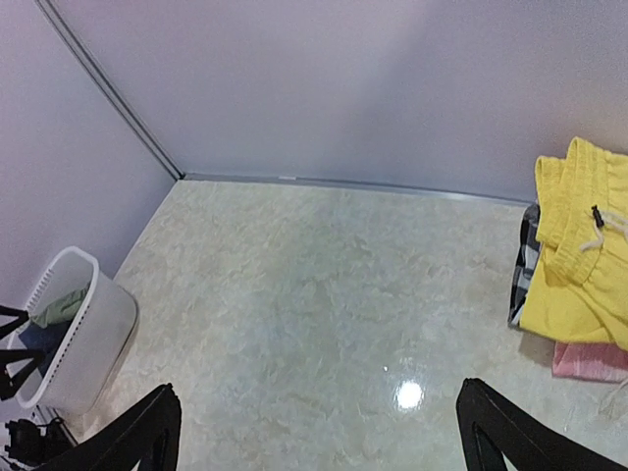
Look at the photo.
The distance from the yellow shorts at [579, 275] to the point at [481, 256] is 19.0 centimetres.
In this image, the depth of the yellow shorts at [579, 275] is roughly 26.8 centimetres.
The camera sees the point at [607, 232] at a depth of 26.5 centimetres.
